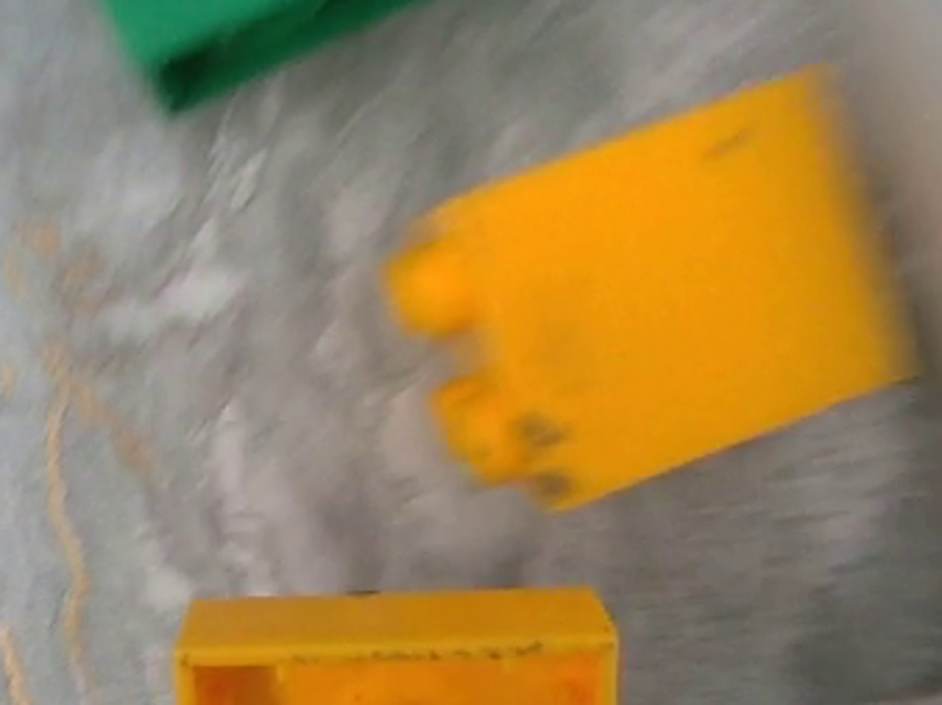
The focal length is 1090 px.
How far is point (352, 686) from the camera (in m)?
0.08
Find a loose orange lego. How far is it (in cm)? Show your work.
Location: (664, 324)
Opposite edges: (593, 148), (707, 454)
Size in the image = √((707 - 593)² + (454 - 148)²) = 327 px
Physical size ≈ 3.1 cm
Depth = focal length × physical size / size in the image = 1090 × 3.1 / 327 = 10.3 cm
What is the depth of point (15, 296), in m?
0.13
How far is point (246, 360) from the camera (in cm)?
13.1
